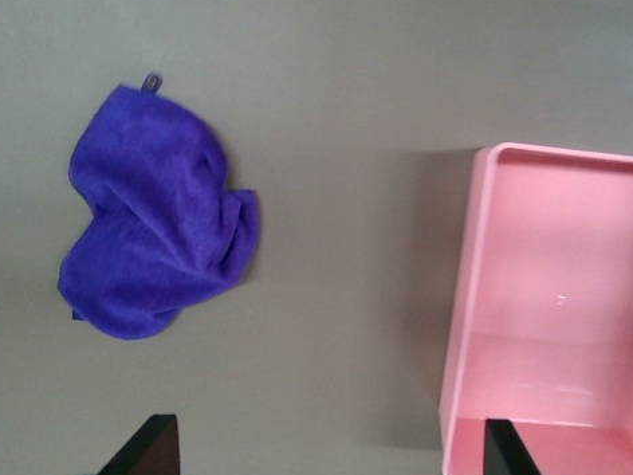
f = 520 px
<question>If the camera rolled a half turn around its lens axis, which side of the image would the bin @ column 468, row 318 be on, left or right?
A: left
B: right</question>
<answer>A</answer>
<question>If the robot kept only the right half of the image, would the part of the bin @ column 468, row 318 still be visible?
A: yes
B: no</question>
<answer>A</answer>
